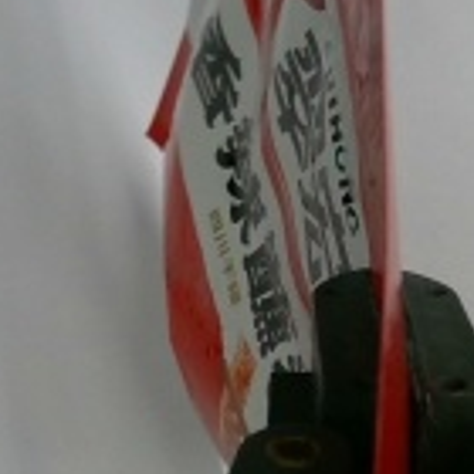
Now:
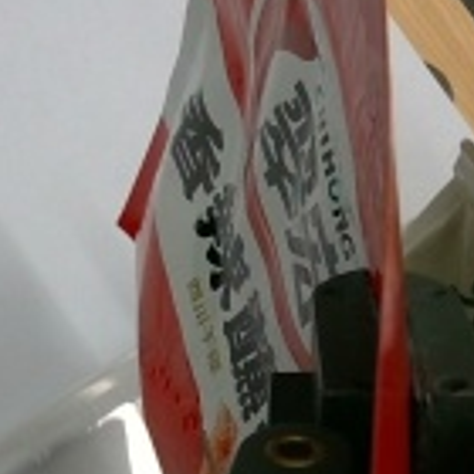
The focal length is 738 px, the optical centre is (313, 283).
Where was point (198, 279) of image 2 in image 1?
moved
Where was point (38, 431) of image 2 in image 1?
out of view
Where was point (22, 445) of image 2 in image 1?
out of view
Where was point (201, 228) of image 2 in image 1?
moved
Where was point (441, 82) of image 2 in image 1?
out of view
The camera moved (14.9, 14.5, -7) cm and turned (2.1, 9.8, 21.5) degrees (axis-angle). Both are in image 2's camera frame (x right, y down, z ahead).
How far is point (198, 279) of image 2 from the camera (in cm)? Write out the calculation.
Same point in image 1: it moved, so can't triangulate
Depth ≈ 19.9 cm
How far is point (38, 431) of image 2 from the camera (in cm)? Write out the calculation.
Same point in image 1: out of view, so can't triangulate
Depth ≈ 33.9 cm
